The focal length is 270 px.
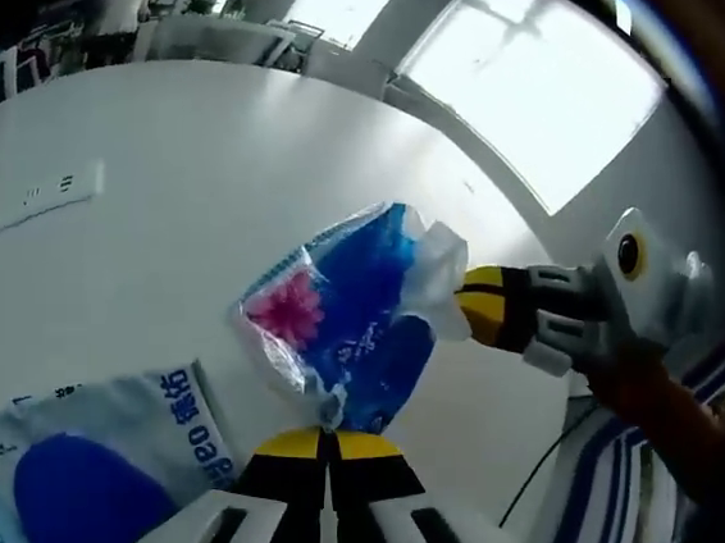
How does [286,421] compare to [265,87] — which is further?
[265,87]

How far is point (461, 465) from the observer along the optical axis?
0.576ft

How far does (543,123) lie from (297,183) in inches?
73.43

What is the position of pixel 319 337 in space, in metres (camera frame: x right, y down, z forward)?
(-0.017, 0.026, 0.104)

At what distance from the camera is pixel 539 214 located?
4.861ft

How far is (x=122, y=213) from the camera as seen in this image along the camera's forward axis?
0.513 feet

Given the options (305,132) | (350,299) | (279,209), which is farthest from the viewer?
(305,132)

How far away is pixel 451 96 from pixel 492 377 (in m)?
2.150

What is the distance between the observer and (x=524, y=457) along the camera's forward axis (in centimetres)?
21.5

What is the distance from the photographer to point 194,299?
156 millimetres

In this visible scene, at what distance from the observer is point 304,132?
1.160 feet

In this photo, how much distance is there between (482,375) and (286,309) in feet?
0.752

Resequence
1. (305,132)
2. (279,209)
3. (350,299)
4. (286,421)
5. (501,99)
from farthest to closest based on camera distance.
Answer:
(501,99) → (305,132) → (279,209) → (286,421) → (350,299)

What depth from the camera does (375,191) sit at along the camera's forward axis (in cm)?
33.9

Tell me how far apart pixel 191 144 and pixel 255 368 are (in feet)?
0.845

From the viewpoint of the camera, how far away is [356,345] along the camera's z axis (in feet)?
0.361

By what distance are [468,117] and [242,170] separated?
6.575ft

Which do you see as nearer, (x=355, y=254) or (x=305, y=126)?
(x=355, y=254)

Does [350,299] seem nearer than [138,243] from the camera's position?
Yes

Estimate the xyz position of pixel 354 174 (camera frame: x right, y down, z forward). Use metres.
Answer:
(-0.009, -0.126, 0.339)

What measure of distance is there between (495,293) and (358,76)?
48.46 inches

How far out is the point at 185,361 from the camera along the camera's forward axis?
131mm

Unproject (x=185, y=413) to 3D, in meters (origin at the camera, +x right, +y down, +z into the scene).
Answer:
(-0.095, 0.074, 0.108)
